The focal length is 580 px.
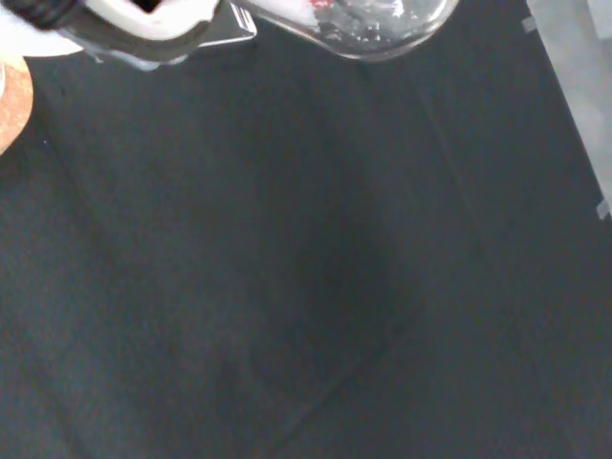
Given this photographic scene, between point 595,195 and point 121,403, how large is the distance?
68.2 cm

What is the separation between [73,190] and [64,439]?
12.7cm

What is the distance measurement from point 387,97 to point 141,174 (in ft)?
0.850

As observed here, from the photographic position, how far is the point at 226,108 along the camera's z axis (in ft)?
1.299

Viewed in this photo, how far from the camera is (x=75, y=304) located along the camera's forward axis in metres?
0.304

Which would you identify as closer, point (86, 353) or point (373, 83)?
point (86, 353)

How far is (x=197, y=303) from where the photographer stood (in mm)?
351

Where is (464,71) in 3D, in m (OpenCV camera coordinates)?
(0.164, -0.168, 0.618)

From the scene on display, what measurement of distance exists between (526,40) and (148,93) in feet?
1.799

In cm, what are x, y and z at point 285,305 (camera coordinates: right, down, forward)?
(-1.6, 5.1, 39.5)

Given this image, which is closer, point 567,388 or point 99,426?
point 99,426

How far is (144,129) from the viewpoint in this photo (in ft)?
1.154

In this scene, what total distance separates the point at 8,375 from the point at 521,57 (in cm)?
65.6

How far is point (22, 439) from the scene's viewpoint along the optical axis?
27.5cm

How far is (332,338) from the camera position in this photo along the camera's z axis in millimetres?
417

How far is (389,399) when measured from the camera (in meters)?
0.444

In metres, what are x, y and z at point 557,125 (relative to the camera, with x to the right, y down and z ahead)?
(0.313, -0.132, 0.743)

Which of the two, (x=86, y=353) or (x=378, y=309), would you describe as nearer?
(x=86, y=353)

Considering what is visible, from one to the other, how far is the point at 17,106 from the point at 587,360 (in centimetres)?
63.3

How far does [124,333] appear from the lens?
1.042ft

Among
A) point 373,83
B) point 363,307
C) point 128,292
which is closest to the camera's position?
point 128,292

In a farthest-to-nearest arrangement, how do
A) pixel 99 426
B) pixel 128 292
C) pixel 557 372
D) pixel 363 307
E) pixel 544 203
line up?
pixel 544 203
pixel 557 372
pixel 363 307
pixel 128 292
pixel 99 426

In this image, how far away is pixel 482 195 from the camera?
1.939 ft
